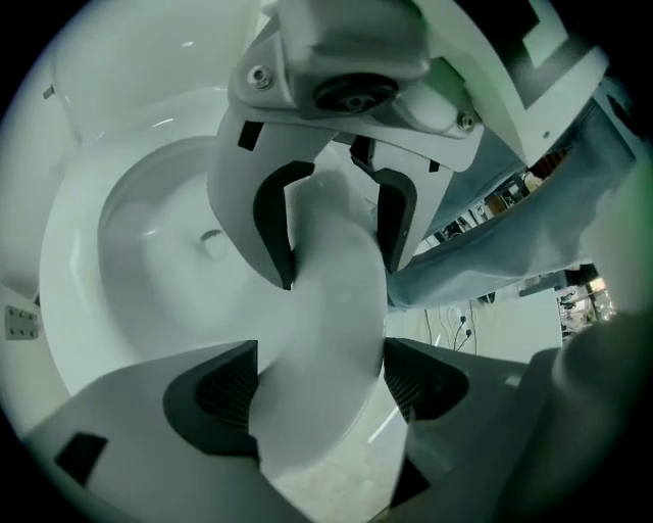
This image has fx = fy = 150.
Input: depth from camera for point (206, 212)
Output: Approx. 29.6cm.
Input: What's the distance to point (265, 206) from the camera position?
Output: Approx. 7.9cm.
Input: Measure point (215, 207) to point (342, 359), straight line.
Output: Approx. 9.7cm.
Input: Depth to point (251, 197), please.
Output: Approx. 6.9cm.
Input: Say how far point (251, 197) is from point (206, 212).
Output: Approx. 34.0cm.
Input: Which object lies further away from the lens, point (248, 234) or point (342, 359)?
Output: Point (248, 234).
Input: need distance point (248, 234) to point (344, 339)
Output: Approx. 7.6cm.
